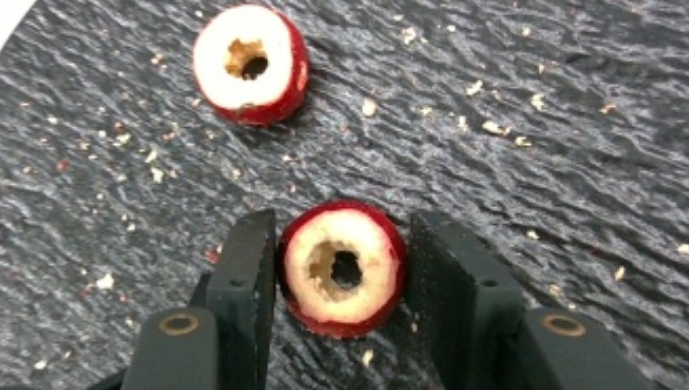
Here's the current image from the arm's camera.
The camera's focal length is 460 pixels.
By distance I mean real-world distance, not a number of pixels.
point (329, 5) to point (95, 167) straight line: 0.08 metres
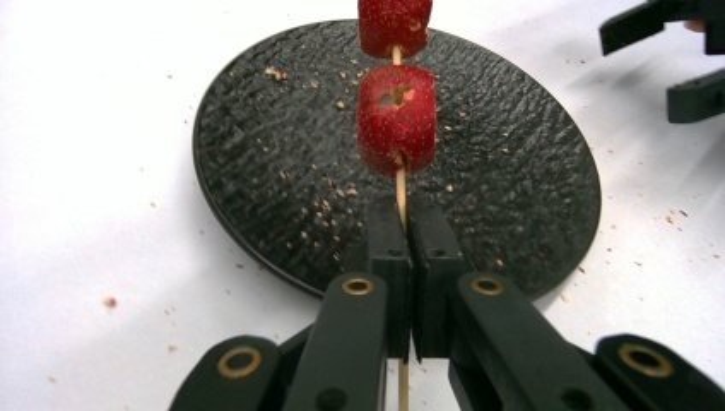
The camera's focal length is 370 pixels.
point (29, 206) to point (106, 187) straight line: 0.03 metres
